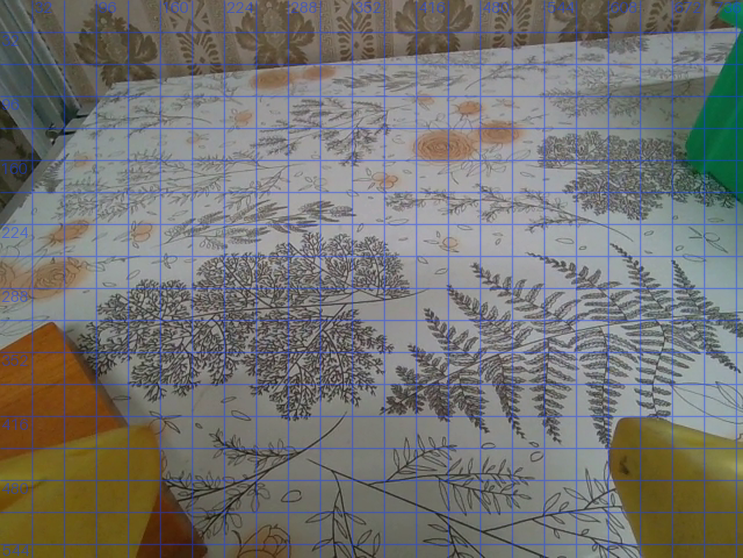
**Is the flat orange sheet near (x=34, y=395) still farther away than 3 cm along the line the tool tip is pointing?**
yes

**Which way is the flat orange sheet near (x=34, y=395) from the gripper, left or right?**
left

